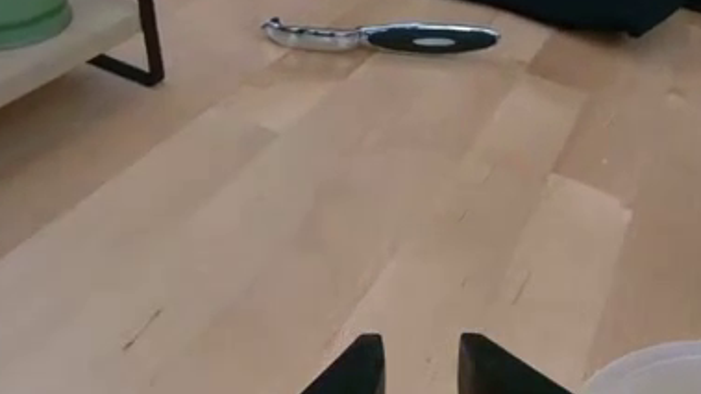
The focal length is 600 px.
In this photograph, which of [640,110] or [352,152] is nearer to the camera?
[352,152]

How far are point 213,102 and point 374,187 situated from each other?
114mm

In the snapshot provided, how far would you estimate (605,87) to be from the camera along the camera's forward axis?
41.5 cm

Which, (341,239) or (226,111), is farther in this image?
(226,111)

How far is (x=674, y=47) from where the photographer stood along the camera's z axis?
47.4cm

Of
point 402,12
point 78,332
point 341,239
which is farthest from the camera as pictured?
point 402,12

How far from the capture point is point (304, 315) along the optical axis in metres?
0.24

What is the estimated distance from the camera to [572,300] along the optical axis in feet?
0.86

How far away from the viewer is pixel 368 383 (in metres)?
0.08

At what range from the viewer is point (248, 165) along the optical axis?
31.5cm

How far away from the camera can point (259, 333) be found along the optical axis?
0.769 feet

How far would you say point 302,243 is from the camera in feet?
0.90

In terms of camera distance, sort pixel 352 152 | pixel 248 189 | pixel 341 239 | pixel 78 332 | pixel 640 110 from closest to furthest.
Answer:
pixel 78 332 → pixel 341 239 → pixel 248 189 → pixel 352 152 → pixel 640 110

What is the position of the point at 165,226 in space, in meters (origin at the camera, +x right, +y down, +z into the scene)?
(-0.084, 0.014, 0.275)

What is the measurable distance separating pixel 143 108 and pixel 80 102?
0.04 m

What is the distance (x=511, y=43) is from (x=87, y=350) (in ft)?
1.18

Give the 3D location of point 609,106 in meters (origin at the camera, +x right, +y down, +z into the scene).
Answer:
(0.170, -0.059, 0.396)

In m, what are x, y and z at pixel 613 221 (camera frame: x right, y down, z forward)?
(0.136, 0.013, 0.306)

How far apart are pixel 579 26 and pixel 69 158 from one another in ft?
1.24

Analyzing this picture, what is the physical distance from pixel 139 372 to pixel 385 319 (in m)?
0.10

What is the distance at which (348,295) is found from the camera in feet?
0.83

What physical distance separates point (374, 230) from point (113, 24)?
0.572 feet

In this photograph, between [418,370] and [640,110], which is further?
[640,110]
